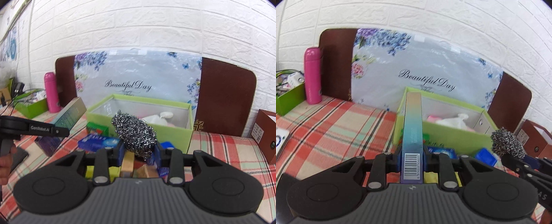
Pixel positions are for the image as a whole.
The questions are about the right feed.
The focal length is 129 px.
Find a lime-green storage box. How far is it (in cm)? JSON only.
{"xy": [448, 136], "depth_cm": 27.1}
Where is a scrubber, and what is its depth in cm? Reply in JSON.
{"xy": [507, 145], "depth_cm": 14.0}
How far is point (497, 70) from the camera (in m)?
0.331
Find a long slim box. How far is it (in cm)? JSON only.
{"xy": [413, 124], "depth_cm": 14.3}
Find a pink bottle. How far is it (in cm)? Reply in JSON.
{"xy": [312, 76], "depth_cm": 30.9}
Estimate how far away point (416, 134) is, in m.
0.132
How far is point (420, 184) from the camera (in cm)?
6.1
